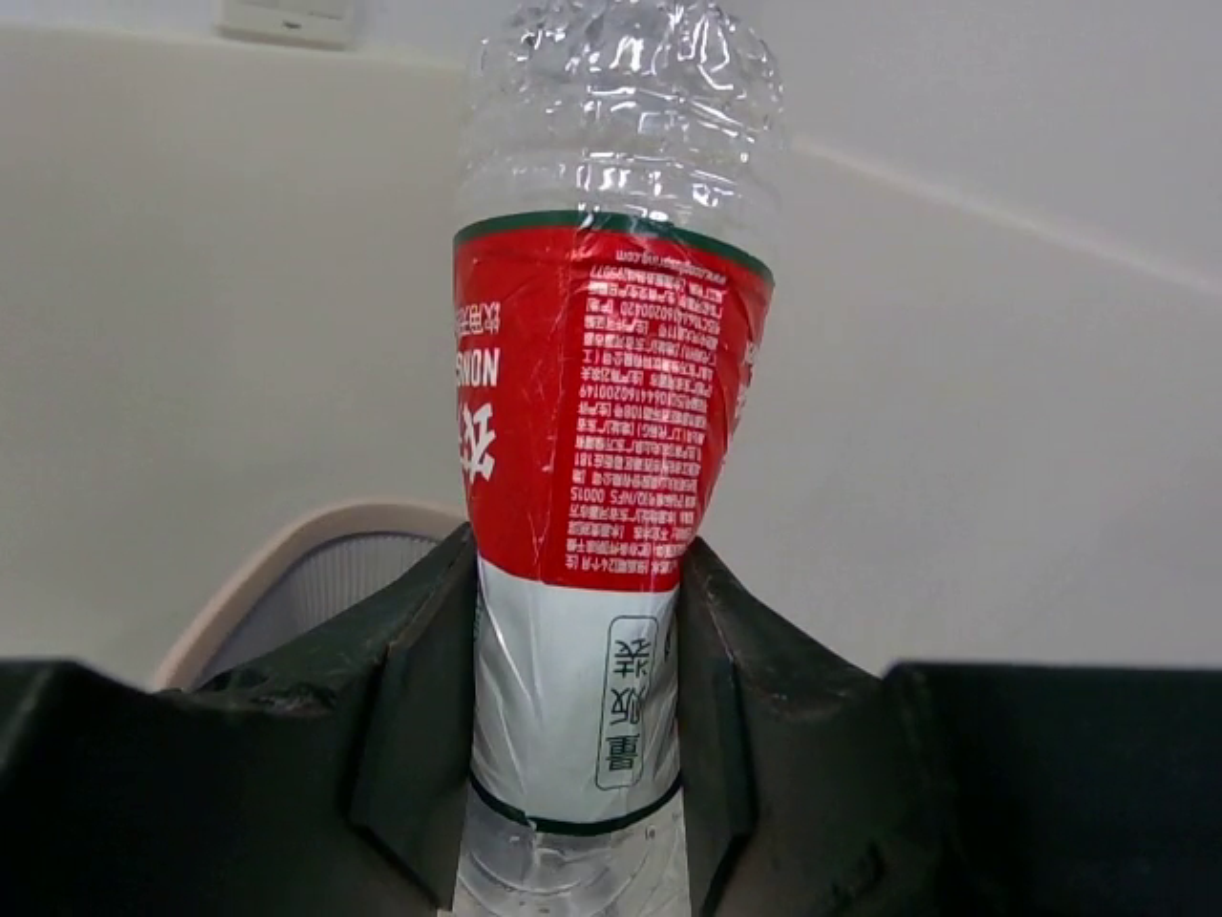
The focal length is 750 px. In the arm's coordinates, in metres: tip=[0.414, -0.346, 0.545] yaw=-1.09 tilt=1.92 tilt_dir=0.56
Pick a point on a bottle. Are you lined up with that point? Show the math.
Bottle: at (621, 134)
Where the gripper would land if it went straight down: (580, 549)
Error right in the image ≈ -0.008 m, after correcting for the viewing angle (in raw pixels, the point is right of the landing spot)
Error up in the image ≈ 0.001 m
Image right, in the arm's axes = (cos(yaw), sin(yaw)) = (cos(-1.09), sin(-1.09)) = (0.462, -0.887)
Image up, in the arm's axes = (-sin(yaw), cos(yaw)) = (0.887, 0.462)
Move = error right × image right + error up × image up = -0.008 × (0.462, -0.887) + 0.001 × (0.887, 0.462) = (-0.003, 0.008) m
New position = tip + move = (0.414, -0.346) + (-0.003, 0.008) = (0.411, -0.338) m
Distance to move = √((-0.003)² + 0.008²) = 0.009 m
Lined up (within 0.02 m)? 0.009 < 0.02, so yes
